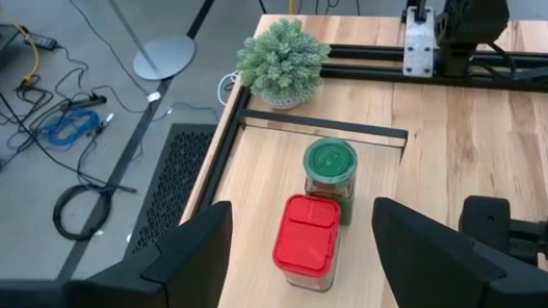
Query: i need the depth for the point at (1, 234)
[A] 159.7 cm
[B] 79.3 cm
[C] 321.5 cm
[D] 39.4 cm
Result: A
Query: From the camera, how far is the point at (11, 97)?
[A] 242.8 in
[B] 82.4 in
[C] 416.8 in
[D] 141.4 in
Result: B
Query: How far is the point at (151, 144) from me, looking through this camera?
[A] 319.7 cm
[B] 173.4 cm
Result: B
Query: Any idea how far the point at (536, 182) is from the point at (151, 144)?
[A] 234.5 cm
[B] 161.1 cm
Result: B
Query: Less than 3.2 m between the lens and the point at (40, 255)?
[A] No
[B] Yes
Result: B
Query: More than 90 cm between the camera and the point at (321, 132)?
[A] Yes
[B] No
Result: B
